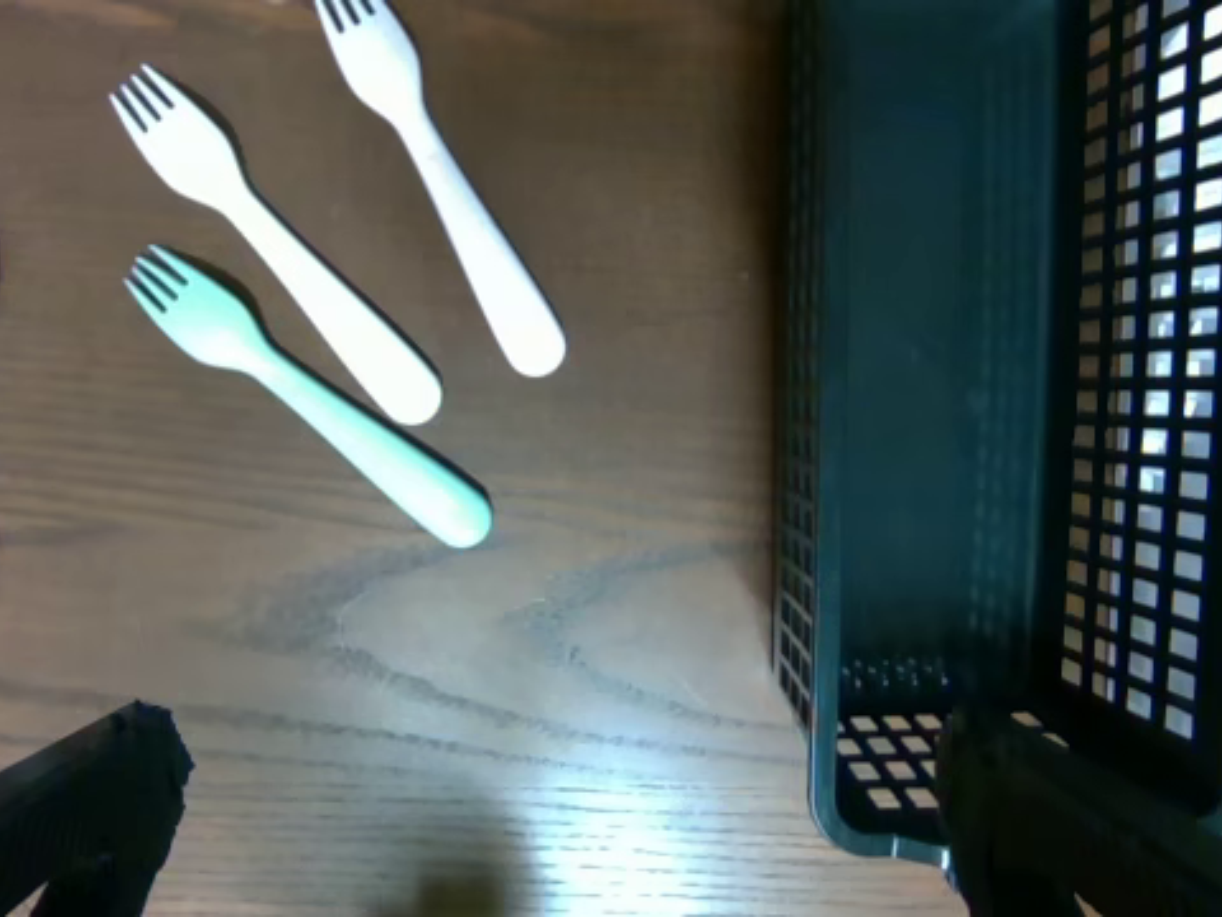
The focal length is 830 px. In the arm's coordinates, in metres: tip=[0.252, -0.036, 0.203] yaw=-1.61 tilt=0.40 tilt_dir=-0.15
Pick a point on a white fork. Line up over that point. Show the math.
White fork: at (184, 149)
Where the gripper would land: (521, 514)
Offset right in the picture ≈ -0.119 m
Offset up in the picture ≈ 0.130 m
Picture right, in the arm's axes = (cos(yaw), sin(yaw)) = (cos(-1.61), sin(-1.61)) = (-0.039, -0.999)
Picture up, in the arm's axes = (-sin(yaw), cos(yaw)) = (0.999, -0.039)
Move = offset right * picture right + offset up * picture up = -0.119 * (-0.039, -0.999) + 0.130 * (0.999, -0.039) = (0.135, 0.114) m
Goal = tip + move = (0.252, -0.036) + (0.135, 0.114) = (0.387, 0.078) m
Distance to move = sqrt(0.135^2 + 0.114^2) = 0.177 m
Lined up before moving (within 0.02 m)? 0.177 >= 0.02, so no
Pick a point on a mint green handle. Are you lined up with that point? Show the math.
Mint green handle: at (446, 505)
Where the gripper would land: (521, 514)
Offset right in the picture ≈ -0.028 m
Offset up in the picture ≈ 0.004 m
Picture right, in the arm's axes = (cos(yaw), sin(yaw)) = (cos(-1.61), sin(-1.61)) = (-0.039, -0.999)
Picture up, in the arm's axes = (-sin(yaw), cos(yaw)) = (0.999, -0.039)
Move = offset right * picture right + offset up * picture up = -0.028 * (-0.039, -0.999) + 0.004 * (0.999, -0.039) = (0.005, 0.028) m
Goal = tip + move = (0.252, -0.036) + (0.005, 0.028) = (0.257, -0.008) m
Distance to move = sqrt(0.005^2 + 0.028^2) = 0.028 m
Lined up (within 0.02 m)? 0.028 >= 0.02, so no
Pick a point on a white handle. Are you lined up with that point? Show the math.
White handle: at (367, 342)
Where the gripper would land: (521, 514)
Offset right in the picture ≈ -0.056 m
Offset up in the picture ≈ 0.063 m
Picture right, in the arm's axes = (cos(yaw), sin(yaw)) = (cos(-1.61), sin(-1.61)) = (-0.039, -0.999)
Picture up, in the arm's axes = (-sin(yaw), cos(yaw)) = (0.999, -0.039)
Move = offset right * picture right + offset up * picture up = -0.056 * (-0.039, -0.999) + 0.063 * (0.999, -0.039) = (0.065, 0.053) m
Goal = tip + move = (0.252, -0.036) + (0.065, 0.053) = (0.317, 0.017) m
Distance to move = sqrt(0.065^2 + 0.053^2) = 0.084 m
Lined up (within 0.02 m)? 0.084 >= 0.02, so no
